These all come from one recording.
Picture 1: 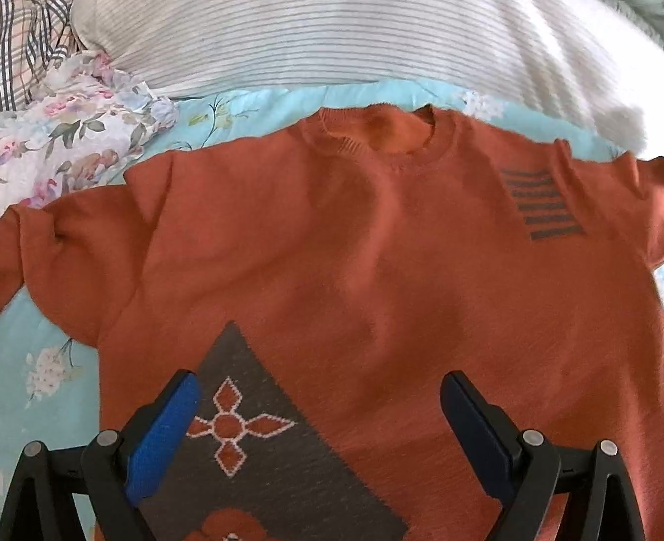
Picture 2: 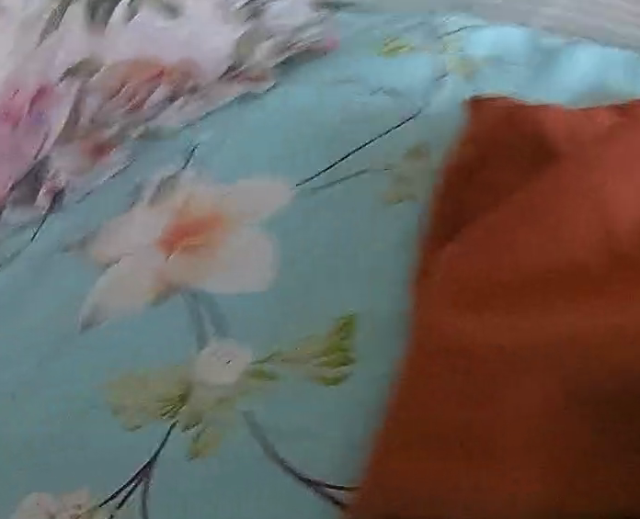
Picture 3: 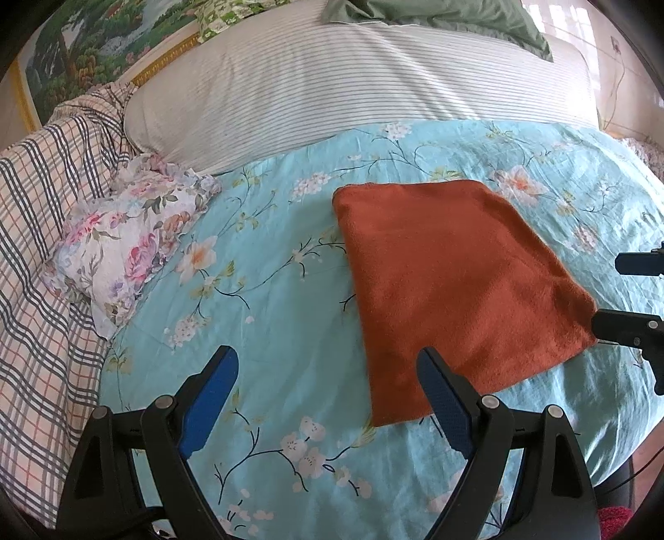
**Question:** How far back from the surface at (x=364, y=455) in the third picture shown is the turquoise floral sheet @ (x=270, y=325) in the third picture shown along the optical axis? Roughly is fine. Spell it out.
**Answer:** twelve centimetres

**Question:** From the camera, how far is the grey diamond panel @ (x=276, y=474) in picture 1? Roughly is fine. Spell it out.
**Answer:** thirteen centimetres

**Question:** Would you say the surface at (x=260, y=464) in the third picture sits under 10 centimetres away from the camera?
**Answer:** no

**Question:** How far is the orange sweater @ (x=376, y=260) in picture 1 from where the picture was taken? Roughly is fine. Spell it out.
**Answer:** twenty-one centimetres

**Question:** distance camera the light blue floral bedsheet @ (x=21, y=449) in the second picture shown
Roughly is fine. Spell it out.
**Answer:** seventeen centimetres

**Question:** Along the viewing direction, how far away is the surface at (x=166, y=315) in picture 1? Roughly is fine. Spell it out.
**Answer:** nineteen centimetres

